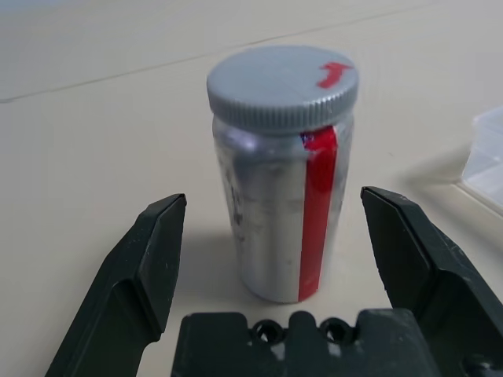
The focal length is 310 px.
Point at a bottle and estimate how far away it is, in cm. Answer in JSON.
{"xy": [282, 181], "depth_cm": 10.3}
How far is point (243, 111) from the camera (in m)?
0.09
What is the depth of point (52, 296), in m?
0.17
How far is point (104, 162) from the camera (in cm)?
25.4
